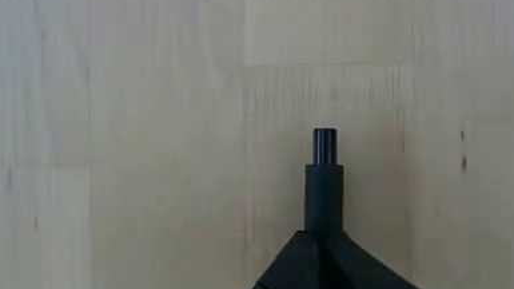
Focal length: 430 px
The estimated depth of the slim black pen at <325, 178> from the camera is eleven centimetres.
